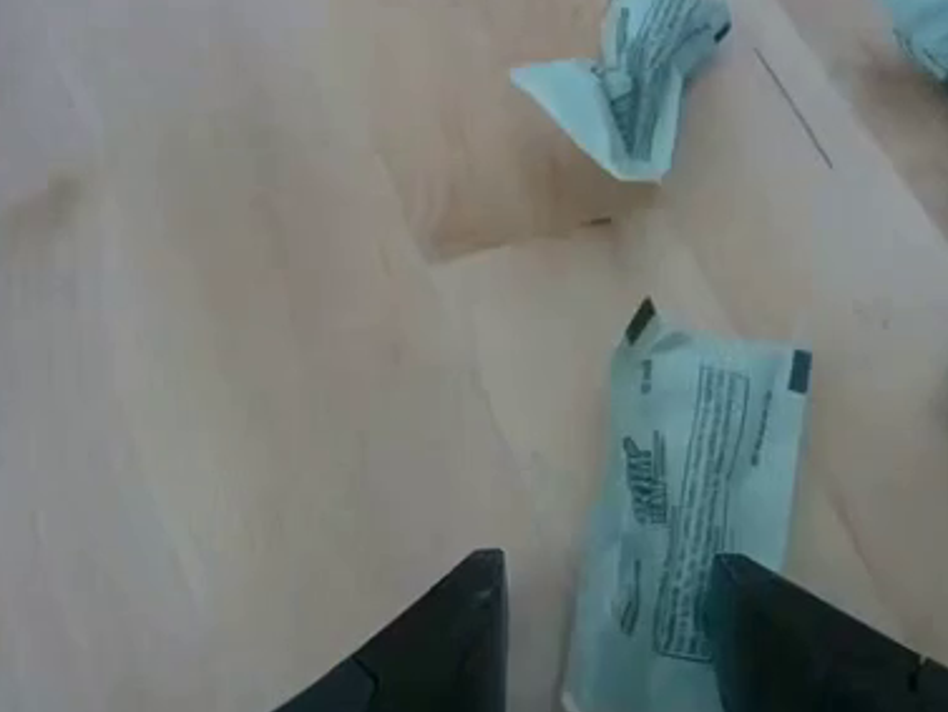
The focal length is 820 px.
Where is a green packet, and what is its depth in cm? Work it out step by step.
Pixel: (707, 391)
Endpoints: (591, 517), (783, 545)
Size in the image = √((783 - 591)² + (545 - 517)²) = 194 px
True size ≈ 2.8 cm
Distance from the camera = focal length × true size / size in the image = 820 × 2.8 / 194 = 11.8 cm
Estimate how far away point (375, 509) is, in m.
0.115
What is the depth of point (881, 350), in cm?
13.4
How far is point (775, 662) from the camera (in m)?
0.083
